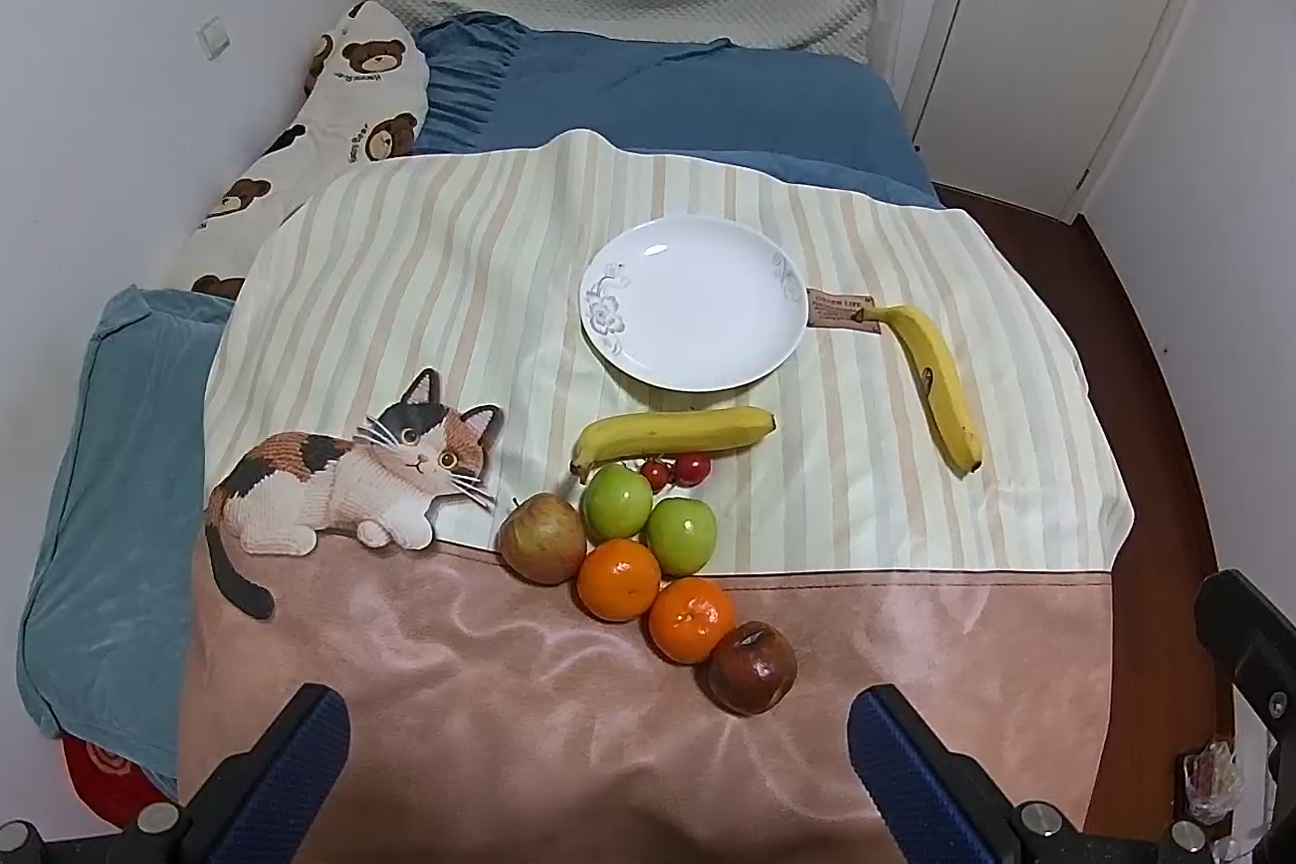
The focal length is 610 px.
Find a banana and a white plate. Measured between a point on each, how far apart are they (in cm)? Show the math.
Banana: pixel (743, 424), depth: about 45.9 cm
White plate: pixel (688, 303), depth: about 54.4 cm
Offset in the image plane: about 13.0 cm
Depth offset = 54.4 - 45.9 = 8.5 cm
Straight-line distance = sqrt(offset in the image plane^2 + depth offset^2) = sqrt(13.0^2 + 8.5^2) = 15.5 cm
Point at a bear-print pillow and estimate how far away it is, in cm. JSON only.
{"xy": [367, 79], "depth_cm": 114.4}
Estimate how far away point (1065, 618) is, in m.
0.412
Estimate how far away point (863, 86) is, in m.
1.258
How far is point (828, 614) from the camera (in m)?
0.423
